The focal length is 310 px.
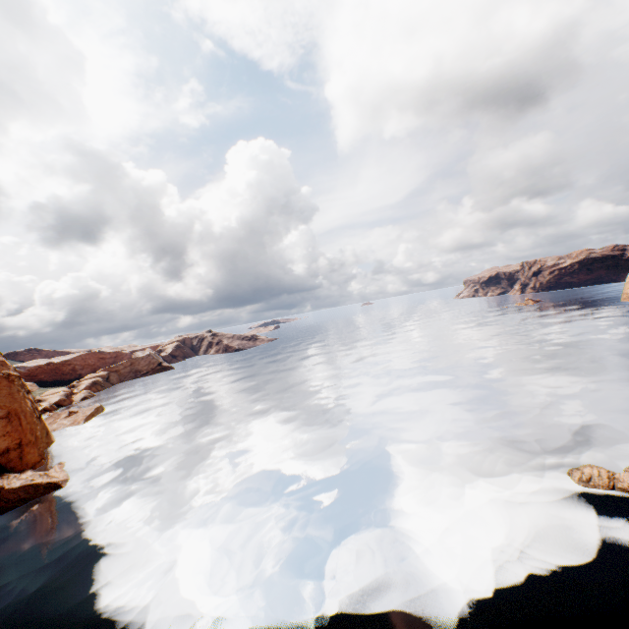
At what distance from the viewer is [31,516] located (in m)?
28.7

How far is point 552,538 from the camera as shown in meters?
16.5

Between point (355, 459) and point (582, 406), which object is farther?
point (582, 406)

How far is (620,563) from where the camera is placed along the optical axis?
47.7 feet

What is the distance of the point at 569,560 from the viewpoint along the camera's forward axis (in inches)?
596

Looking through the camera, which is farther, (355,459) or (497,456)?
(355,459)

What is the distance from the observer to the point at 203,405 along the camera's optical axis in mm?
56125

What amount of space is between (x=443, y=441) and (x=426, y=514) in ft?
31.5

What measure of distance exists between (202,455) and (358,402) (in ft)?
66.6

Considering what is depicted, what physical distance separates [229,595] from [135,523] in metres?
12.5

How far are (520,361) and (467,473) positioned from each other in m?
31.8

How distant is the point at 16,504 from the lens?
101ft

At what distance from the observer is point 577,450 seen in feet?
76.7

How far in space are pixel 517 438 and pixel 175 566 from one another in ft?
89.1

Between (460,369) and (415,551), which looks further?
(460,369)

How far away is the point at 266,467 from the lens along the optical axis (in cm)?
2958

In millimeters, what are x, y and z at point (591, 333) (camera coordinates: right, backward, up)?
(49153, -55875, -3405)

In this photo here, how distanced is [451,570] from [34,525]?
110 feet

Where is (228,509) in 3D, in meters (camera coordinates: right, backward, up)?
(-6.61, -24.19, -15.00)

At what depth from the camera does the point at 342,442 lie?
3183 cm

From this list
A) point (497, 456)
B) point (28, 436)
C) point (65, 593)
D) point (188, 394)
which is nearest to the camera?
point (65, 593)

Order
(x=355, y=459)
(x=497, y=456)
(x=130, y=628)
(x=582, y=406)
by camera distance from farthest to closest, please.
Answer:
1. (x=582, y=406)
2. (x=355, y=459)
3. (x=497, y=456)
4. (x=130, y=628)

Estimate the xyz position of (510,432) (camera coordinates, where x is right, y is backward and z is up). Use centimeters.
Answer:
(1726, -2769, -1043)
